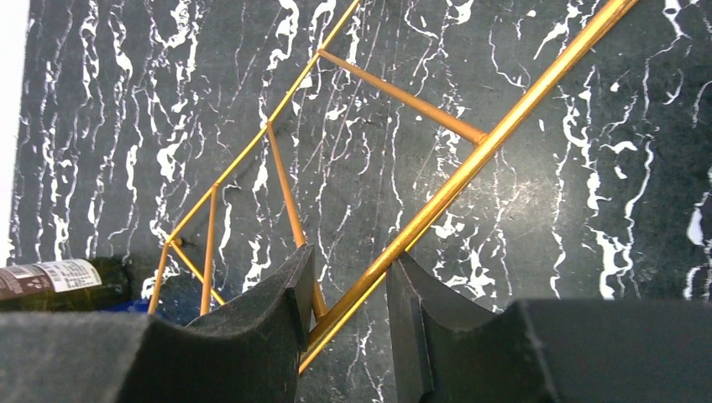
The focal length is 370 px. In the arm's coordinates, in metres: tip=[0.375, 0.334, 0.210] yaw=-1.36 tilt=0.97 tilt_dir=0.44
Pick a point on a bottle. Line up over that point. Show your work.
Bottle: pixel (77, 285)
Going straight down, the gripper lands at: (412, 236)
Gap right in the picture ≈ -0.331 m
Gap up in the picture ≈ -0.048 m
Picture right, in the arm's axes = (cos(yaw), sin(yaw)) = (cos(-1.36), sin(-1.36)) = (0.209, -0.978)
Picture up, in the arm's axes = (-sin(yaw), cos(yaw)) = (0.978, 0.209)
Move = gap right * picture right + gap up * picture up = -0.331 * (0.209, -0.978) + (-0.048) * (0.978, 0.209) = (-0.116, 0.314) m
Goal = tip + move = (0.375, 0.334) + (-0.116, 0.314) = (0.259, 0.648) m
Distance to move = sqrt((-0.116)^2 + 0.314^2) = 0.335 m
Lined up already (within 0.02 m)? 0.335 >= 0.02, so no
